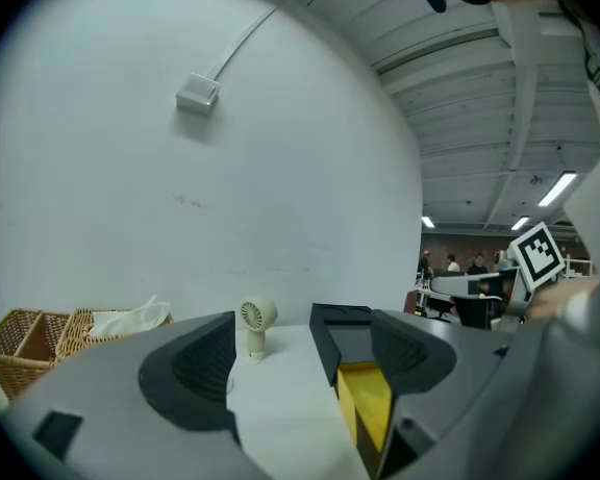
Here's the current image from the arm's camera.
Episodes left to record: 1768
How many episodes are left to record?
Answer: There are 1768 episodes left to record.
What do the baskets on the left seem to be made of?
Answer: They seem to be made of woven wicker or a similar material.
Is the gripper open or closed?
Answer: The gripper is open, with a wide gap between its two fingers.
please estimate depth for the box at (350, 324)
Report lengths in mm.
Answer: 395 millimetres.
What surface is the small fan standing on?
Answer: A white tabletop
